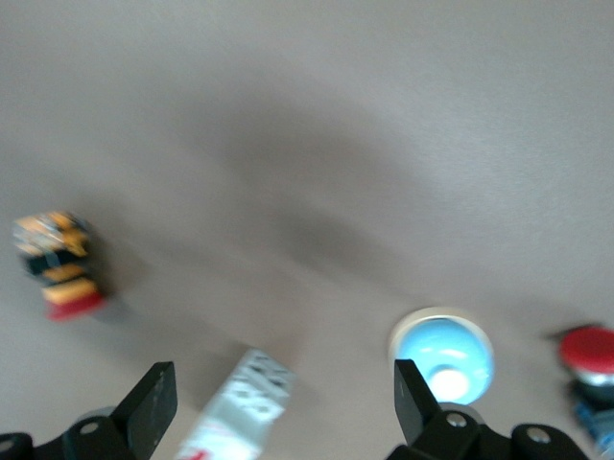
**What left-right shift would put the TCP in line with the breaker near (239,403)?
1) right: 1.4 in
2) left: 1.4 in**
2) left: 1.4 in

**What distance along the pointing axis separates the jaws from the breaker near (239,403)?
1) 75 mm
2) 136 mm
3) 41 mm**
1) 75 mm

